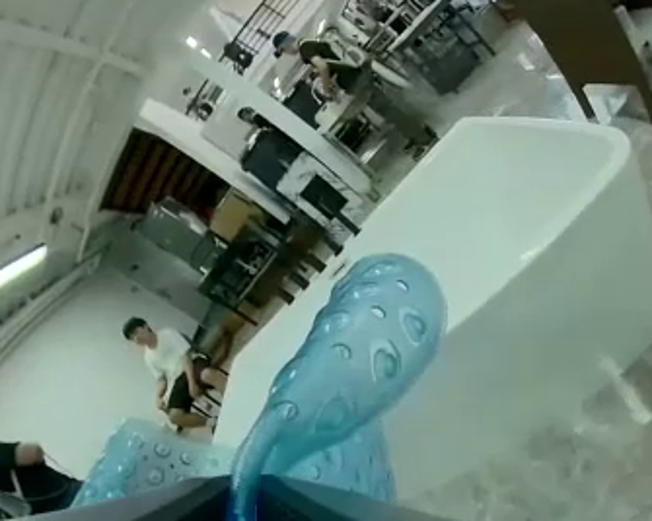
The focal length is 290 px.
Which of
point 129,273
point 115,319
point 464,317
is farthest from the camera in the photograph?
point 129,273

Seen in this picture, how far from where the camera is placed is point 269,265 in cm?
348.4

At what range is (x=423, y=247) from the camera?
79.9 cm

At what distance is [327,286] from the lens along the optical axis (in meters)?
1.129

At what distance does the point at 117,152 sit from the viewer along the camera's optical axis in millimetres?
3038

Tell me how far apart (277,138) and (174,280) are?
135.93 inches

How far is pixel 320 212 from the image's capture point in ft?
10.086

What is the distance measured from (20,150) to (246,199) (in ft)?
8.005

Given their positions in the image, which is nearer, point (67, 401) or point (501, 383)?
point (501, 383)

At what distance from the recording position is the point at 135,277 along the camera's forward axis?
4816 millimetres

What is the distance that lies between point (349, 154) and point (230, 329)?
2715 millimetres

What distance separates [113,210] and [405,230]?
14.976 ft

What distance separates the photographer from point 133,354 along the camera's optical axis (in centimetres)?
355.9

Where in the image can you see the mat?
[362, 352]

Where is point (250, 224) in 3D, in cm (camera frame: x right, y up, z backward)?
(-79.3, 40.2, -312.0)

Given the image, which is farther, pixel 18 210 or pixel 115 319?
pixel 115 319

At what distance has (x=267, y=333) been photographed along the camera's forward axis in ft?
4.321

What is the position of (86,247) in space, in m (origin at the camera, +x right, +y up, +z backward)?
(-3.578, 0.386, -3.607)
